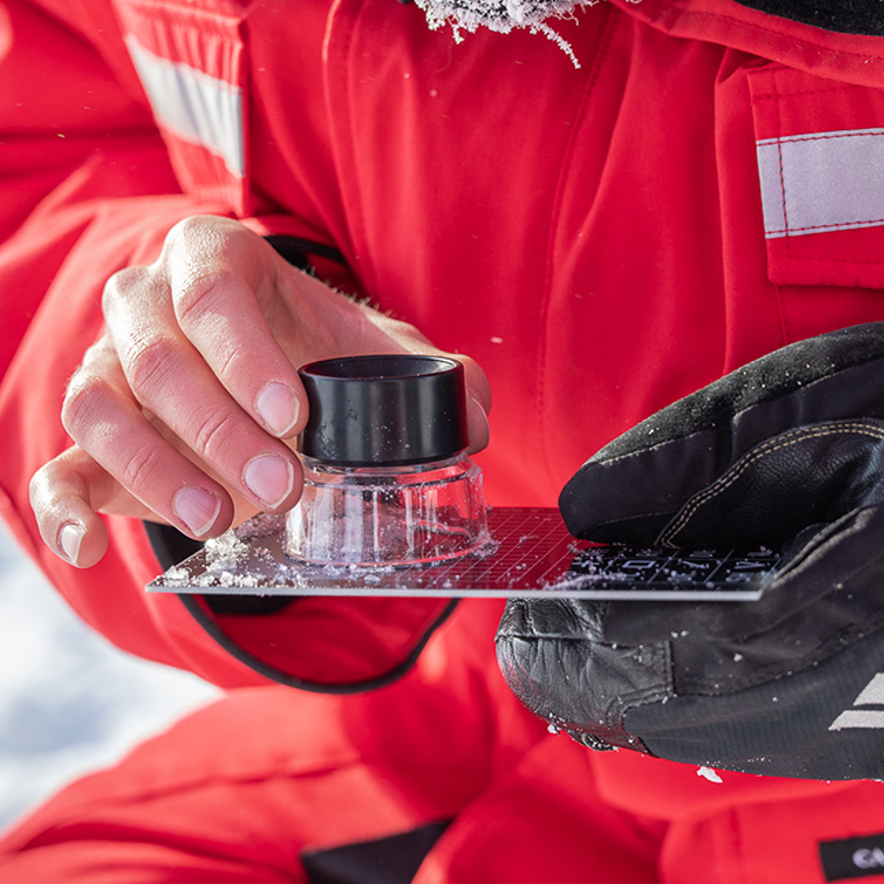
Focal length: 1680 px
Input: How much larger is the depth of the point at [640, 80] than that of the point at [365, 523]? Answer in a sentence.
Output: My estimate is 7.4 centimeters.
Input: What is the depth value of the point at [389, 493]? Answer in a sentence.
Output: It's roughly 39.7 centimeters from the lens.
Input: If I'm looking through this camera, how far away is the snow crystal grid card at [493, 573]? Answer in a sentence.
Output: The camera is 36.5 centimeters from the snow crystal grid card at [493, 573].
